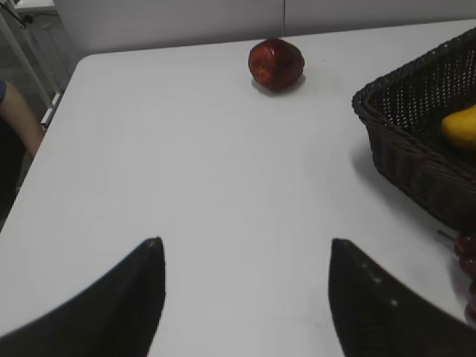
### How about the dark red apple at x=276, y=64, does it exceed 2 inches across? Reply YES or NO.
YES

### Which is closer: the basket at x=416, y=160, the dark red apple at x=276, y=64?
basket

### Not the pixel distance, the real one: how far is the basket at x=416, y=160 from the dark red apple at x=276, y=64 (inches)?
11.1

